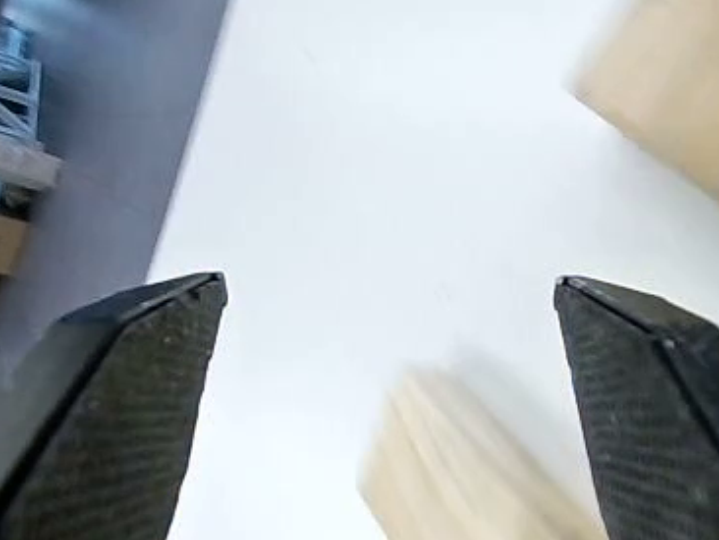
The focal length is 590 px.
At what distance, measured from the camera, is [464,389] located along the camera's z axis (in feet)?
0.568

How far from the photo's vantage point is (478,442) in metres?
0.149

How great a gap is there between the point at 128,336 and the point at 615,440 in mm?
63

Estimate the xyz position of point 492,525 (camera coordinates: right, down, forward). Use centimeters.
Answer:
(3.1, 5.9, 13.6)

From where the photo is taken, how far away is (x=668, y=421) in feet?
0.204

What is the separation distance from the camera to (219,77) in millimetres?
379

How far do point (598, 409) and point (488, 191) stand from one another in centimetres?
10.9

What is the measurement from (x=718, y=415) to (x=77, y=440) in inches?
2.48

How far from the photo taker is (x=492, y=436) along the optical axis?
0.154 m

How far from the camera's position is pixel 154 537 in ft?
0.258

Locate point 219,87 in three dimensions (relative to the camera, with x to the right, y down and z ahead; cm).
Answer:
(-8.7, -11.4, 37.6)

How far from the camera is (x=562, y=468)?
0.146 m

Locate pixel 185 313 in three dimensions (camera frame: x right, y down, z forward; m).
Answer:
(-0.026, 0.006, 0.090)

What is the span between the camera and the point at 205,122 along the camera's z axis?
1.249ft

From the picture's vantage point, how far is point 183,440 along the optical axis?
0.291ft
